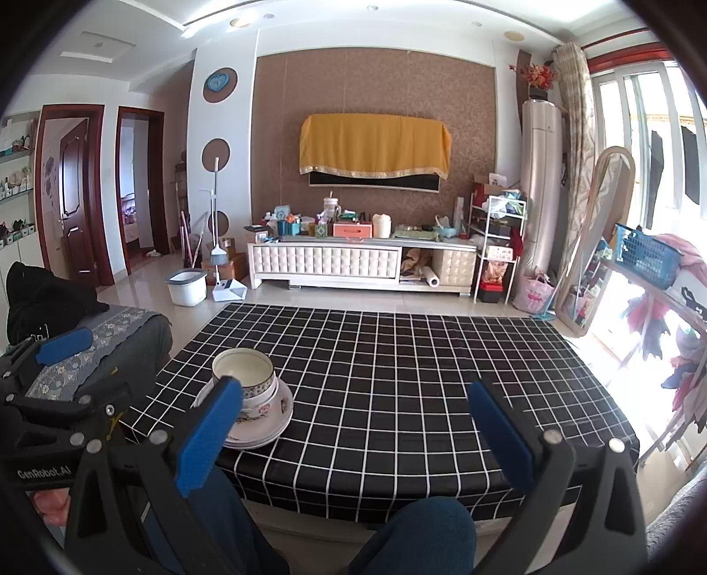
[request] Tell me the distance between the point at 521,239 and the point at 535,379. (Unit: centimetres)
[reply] 153.1
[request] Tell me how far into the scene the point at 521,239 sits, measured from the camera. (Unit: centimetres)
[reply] 168.1
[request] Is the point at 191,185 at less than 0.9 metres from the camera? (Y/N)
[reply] N
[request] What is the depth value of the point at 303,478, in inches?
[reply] 13.2
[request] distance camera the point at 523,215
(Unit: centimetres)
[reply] 163.4
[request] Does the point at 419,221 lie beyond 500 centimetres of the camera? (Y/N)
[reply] N
